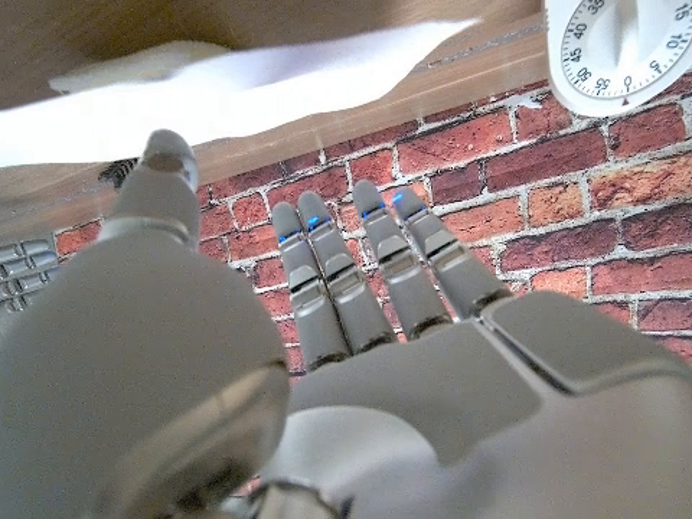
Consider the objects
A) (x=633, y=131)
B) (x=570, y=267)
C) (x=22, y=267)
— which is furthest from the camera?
(x=570, y=267)

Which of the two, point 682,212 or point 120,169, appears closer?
point 120,169

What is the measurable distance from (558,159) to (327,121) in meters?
0.409

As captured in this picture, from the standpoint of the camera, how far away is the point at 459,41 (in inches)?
11.14

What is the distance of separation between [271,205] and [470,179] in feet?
1.315

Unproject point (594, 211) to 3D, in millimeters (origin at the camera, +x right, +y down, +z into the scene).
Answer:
(434, -77, 572)

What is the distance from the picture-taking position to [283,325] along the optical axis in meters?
0.757

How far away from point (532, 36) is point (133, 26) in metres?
0.335

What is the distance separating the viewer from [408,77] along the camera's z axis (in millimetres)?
345

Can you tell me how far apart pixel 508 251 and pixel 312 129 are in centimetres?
41.9

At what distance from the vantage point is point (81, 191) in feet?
1.542

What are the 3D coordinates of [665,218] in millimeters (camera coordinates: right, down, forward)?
(531, -62, 548)

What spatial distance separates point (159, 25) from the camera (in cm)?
16.3

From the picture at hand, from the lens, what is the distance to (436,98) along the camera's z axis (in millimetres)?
464

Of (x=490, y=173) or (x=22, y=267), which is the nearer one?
(x=22, y=267)

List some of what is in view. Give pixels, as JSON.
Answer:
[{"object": "sheet", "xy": [245, 88]}]

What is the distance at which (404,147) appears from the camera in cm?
59.8

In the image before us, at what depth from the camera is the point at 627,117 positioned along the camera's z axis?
529 millimetres
